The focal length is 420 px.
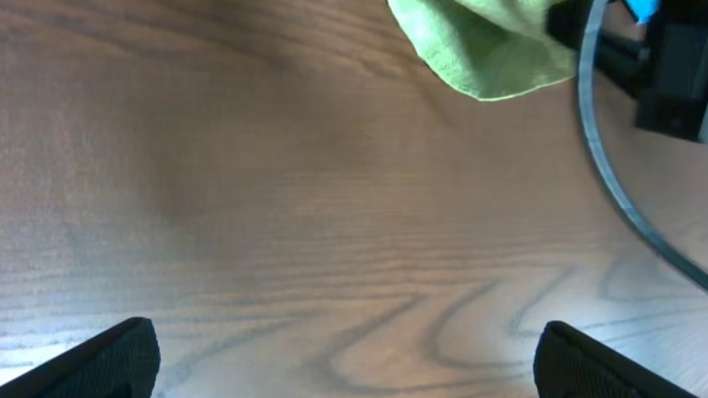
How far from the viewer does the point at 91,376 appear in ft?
0.23

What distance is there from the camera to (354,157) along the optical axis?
32.1 cm

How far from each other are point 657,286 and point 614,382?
0.55m

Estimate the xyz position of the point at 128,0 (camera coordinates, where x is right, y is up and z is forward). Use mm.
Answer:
(-142, 124, 252)

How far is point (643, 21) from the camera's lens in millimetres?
507

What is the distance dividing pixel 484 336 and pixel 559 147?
0.21 metres

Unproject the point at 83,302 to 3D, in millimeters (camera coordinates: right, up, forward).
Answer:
(-156, -60, 234)

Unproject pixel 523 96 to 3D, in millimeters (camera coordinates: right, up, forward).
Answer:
(169, 102, 415)

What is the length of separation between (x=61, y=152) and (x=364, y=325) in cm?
23.2

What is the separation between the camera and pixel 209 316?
0.874 ft

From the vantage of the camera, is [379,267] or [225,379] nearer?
[225,379]

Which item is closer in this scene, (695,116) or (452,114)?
(695,116)

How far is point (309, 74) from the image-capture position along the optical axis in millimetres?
307

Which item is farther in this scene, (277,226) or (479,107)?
(479,107)

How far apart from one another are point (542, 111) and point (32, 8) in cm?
42.6

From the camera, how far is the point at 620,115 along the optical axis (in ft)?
1.60

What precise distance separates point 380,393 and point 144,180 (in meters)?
0.23

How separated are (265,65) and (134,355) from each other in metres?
0.24

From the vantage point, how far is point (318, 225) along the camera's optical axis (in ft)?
1.00

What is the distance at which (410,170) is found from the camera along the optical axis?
34.5cm

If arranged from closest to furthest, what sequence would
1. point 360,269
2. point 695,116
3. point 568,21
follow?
point 695,116 < point 568,21 < point 360,269

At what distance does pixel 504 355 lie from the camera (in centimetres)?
38.4

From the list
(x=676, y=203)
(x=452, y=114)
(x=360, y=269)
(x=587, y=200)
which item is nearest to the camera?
(x=360, y=269)
